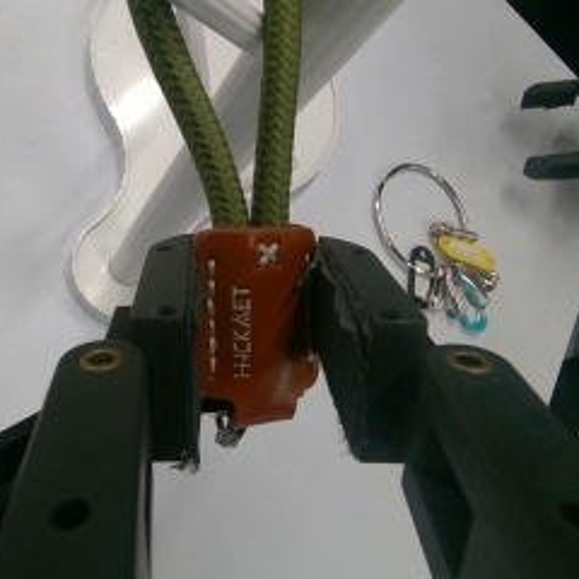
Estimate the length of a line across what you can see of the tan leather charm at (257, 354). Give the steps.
Actual size ≈ 3.6 cm
Edge pixels: (255, 227), (259, 423)
Size in the image = √((259 - 255)² + (423 - 227)²) = 196 px
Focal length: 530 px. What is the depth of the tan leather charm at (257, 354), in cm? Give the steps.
Depth = focal length · actual size / size in the image = 530 · 3.6 / 196 = 9.7 cm
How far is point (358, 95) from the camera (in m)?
0.390
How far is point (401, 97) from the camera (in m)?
0.409
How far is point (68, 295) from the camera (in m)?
0.271
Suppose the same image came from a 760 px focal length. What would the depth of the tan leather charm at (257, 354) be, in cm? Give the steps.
Depth = focal length · actual size / size in the image = 760 · 3.6 / 196 = 14.0 cm
